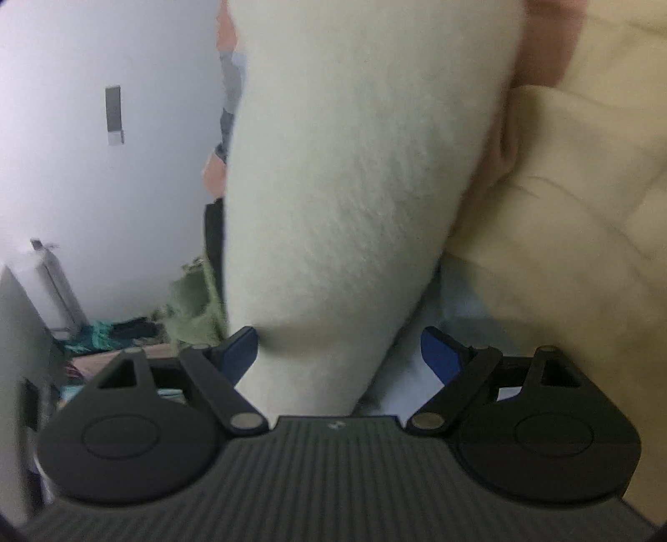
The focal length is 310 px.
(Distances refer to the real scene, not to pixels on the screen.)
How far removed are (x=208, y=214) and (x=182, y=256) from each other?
154.8 centimetres

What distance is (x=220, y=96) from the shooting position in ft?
4.764

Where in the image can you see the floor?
(129, 357)

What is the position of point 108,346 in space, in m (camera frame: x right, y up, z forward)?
(-1.471, -0.579, 1.519)

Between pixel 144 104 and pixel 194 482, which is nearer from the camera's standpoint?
pixel 194 482

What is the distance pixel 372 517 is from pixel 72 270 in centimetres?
252.2

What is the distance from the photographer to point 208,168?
0.790m

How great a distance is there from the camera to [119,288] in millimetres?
1936

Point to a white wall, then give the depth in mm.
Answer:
(84, 188), 1378 mm

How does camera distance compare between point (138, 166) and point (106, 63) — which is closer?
point (106, 63)

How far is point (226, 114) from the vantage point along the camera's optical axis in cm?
65.3

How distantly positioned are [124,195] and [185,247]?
59.0 centimetres

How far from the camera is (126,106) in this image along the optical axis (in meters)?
1.234

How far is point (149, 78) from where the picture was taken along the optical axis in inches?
47.11

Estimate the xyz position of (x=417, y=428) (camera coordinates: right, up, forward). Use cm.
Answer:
(1.6, -3.5, 5.5)

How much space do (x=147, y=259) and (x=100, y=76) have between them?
4.262 ft

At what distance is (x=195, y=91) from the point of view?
53.76 inches

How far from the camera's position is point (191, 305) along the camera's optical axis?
798 millimetres

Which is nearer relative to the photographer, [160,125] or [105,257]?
[160,125]
